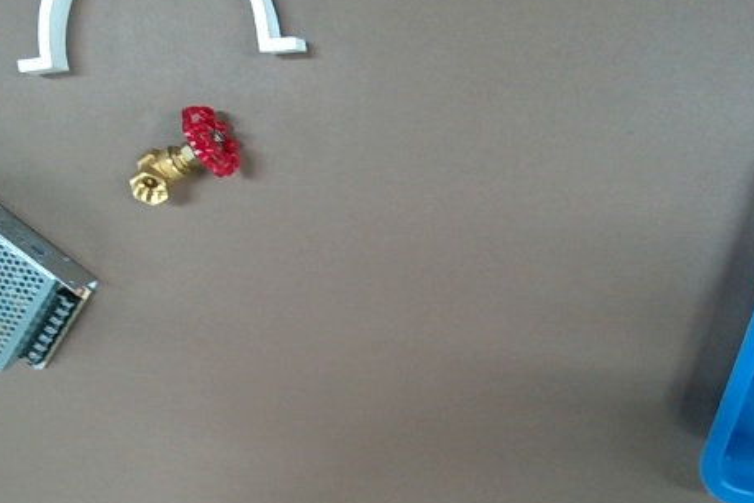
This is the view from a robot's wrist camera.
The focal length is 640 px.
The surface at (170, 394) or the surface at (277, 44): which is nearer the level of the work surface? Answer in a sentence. It's the surface at (170, 394).
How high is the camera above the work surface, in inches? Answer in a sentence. The camera is at 18.4 in.
